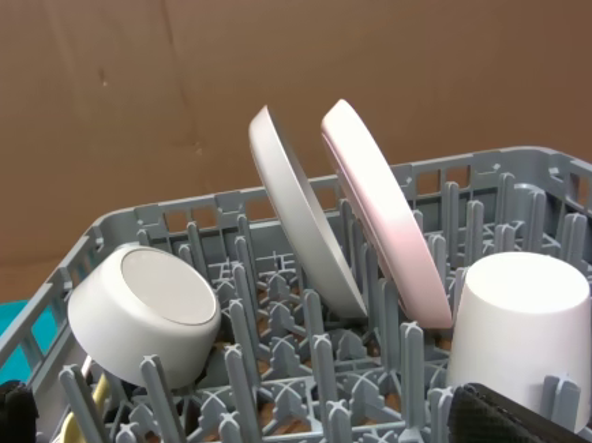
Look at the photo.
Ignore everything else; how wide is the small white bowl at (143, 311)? About 105 millimeters across.
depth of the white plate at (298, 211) 275 millimeters from the camera.
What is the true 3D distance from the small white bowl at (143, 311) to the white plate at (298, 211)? The distance is about 121 millimeters.
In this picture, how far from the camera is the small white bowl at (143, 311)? About 295 millimeters from the camera.
